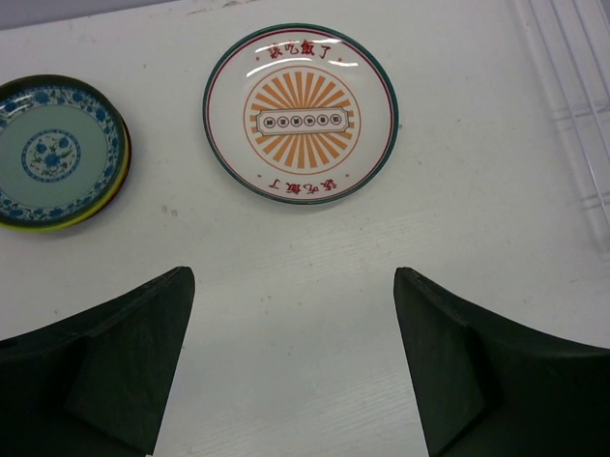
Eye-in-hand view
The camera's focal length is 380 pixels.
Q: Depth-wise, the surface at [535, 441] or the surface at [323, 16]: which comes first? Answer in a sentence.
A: The surface at [535, 441] is in front.
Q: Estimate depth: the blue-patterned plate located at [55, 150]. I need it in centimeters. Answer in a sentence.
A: I'd estimate 36.2 cm.
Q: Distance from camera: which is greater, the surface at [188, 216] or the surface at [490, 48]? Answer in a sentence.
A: The more distant is the surface at [490, 48].
